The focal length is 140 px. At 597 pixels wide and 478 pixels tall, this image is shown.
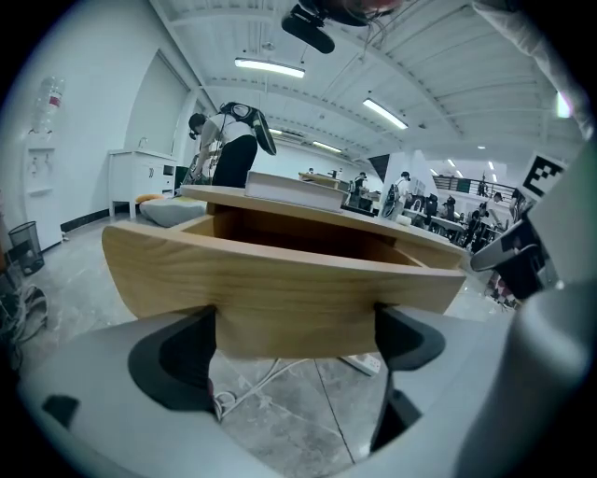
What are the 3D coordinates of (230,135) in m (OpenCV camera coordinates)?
(-0.573, -0.874, 0.991)

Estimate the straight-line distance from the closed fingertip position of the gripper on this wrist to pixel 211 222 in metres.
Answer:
0.126

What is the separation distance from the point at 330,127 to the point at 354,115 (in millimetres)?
1198

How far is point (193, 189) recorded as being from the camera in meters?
0.184

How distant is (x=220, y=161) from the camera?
1.070m

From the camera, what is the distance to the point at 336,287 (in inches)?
3.30

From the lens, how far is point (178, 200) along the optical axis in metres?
1.153

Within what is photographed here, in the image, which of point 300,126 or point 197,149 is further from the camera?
point 300,126

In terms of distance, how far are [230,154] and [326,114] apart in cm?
367.5

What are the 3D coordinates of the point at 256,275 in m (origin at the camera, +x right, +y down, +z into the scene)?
(-0.024, 0.022, 0.078)

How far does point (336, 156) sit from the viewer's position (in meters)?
5.245

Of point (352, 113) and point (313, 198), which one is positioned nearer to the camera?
point (313, 198)

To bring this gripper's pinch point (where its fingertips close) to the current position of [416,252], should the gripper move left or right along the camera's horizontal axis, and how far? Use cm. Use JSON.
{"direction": "right", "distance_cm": 27.6}

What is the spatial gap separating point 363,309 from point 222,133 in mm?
1510

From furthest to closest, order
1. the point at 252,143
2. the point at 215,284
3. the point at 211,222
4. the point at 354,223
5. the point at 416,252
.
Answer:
the point at 252,143, the point at 416,252, the point at 354,223, the point at 211,222, the point at 215,284

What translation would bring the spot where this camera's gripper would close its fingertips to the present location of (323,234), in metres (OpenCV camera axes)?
(0.060, -0.061, 0.261)

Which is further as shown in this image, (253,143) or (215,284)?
(253,143)

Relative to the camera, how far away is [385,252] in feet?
0.821

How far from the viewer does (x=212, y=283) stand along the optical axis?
0.079 meters

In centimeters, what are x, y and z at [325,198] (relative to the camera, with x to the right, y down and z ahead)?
(4.5, -6.5, 22.6)

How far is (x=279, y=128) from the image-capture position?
425.3 centimetres

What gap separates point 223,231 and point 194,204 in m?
1.401

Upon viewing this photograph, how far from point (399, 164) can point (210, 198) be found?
516.2cm

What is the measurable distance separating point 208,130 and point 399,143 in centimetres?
491.0

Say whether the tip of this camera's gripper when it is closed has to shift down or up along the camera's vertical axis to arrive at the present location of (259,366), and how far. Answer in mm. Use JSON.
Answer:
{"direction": "down", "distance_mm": 329}

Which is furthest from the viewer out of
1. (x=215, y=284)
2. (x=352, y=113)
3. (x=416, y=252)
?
(x=352, y=113)

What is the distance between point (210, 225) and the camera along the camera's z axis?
0.136 m
